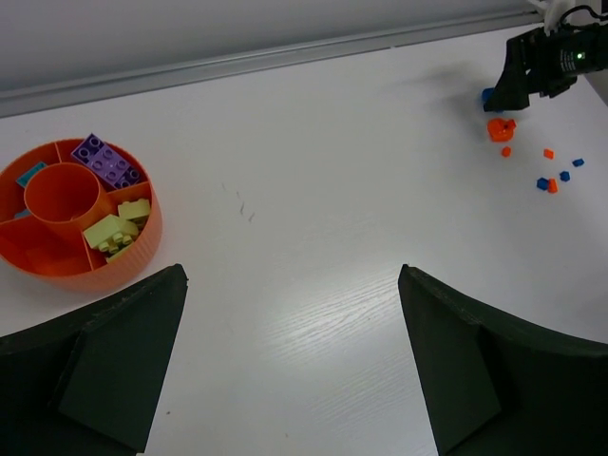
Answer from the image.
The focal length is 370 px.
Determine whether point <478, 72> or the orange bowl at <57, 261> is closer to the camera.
orange bowl at <57, 261>
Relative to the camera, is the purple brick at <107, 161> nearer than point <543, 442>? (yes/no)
no
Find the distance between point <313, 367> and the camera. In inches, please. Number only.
17.2
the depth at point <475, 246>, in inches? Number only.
21.4
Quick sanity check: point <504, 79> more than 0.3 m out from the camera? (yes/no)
yes
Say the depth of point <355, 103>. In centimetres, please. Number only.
60.0
